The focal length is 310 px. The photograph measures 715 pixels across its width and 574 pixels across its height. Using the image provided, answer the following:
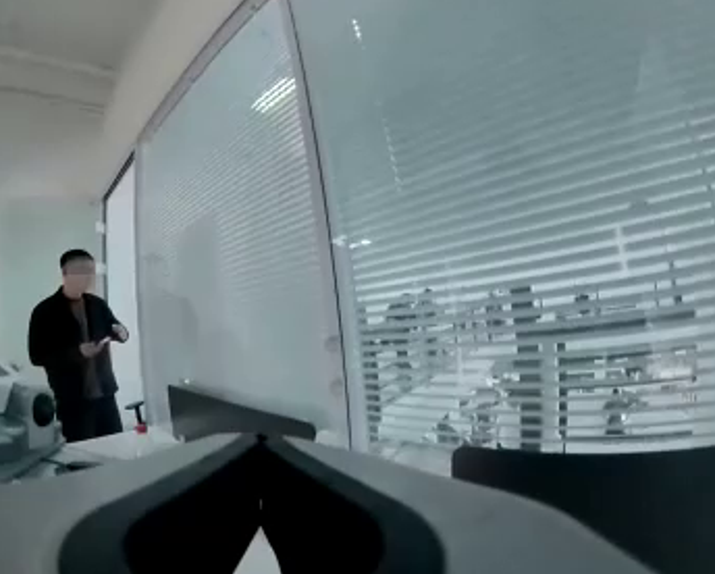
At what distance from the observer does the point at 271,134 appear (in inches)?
29.73

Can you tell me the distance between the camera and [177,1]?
1128 mm

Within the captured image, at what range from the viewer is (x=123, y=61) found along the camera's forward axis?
161.0cm

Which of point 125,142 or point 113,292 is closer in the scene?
point 125,142

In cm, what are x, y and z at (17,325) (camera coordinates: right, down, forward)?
(-216.9, 28.7, 127.6)

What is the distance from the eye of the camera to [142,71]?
135.7 centimetres

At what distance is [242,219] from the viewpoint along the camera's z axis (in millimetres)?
827

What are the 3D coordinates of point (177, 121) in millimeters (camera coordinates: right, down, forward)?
(-720, -711, 1072)

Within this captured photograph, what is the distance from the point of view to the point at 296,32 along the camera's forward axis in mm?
693

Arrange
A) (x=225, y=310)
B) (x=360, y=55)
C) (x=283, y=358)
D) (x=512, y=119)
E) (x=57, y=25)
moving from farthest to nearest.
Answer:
(x=57, y=25) > (x=225, y=310) > (x=283, y=358) > (x=360, y=55) > (x=512, y=119)

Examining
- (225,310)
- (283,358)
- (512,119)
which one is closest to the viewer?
(512,119)

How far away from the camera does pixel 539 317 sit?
1.518 feet

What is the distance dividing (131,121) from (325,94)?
1562 millimetres

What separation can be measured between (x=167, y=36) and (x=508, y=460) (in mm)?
2106

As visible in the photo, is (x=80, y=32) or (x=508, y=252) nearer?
(x=508, y=252)

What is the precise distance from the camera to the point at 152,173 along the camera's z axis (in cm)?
120.1

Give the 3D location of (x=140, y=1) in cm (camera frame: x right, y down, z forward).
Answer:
(-132.7, -200.0, 132.3)

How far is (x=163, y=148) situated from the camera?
1148 mm

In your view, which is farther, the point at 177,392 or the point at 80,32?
the point at 80,32

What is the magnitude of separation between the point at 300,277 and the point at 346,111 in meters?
0.381

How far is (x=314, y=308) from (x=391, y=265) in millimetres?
202

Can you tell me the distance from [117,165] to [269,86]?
5.066 ft

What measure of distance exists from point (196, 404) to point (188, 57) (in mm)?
1431
